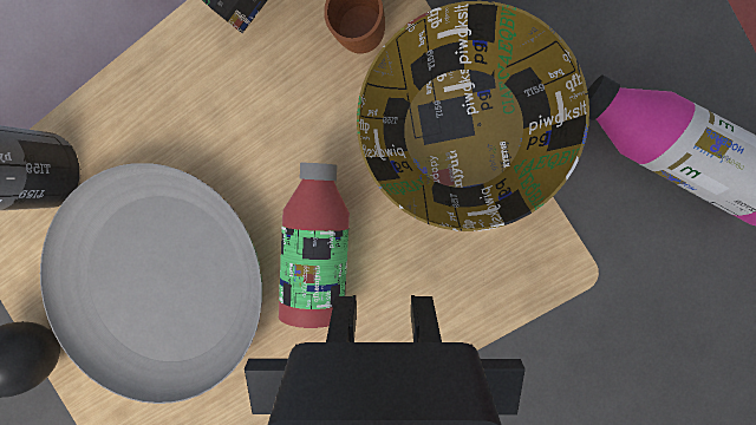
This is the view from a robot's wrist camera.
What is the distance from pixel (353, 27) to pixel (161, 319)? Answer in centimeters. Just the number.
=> 32
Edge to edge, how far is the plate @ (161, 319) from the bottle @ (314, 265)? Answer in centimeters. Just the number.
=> 2
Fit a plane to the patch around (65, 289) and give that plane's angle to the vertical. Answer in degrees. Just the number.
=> 57
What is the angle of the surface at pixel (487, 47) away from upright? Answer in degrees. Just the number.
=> 35
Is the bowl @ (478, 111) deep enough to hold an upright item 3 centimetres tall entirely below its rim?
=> Yes.
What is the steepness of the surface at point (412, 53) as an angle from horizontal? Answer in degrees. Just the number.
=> 59
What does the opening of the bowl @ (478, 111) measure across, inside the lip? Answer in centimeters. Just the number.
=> 15
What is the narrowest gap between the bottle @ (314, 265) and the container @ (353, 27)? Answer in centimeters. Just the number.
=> 9
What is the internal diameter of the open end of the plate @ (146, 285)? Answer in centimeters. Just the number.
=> 22
